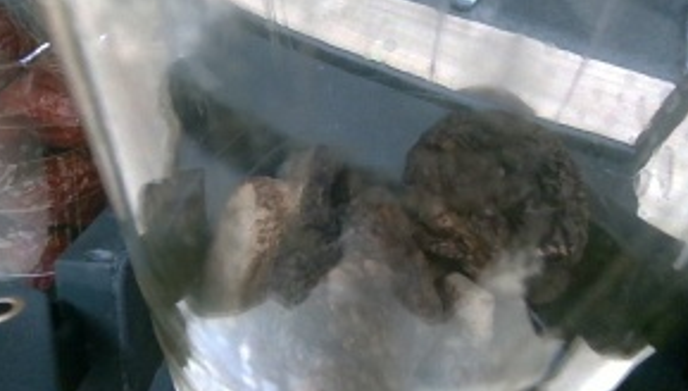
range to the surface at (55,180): 127 millimetres
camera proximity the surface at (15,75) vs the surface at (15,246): The surface at (15,75)
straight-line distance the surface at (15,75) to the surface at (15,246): 51 millimetres
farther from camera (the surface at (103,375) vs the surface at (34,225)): The surface at (34,225)
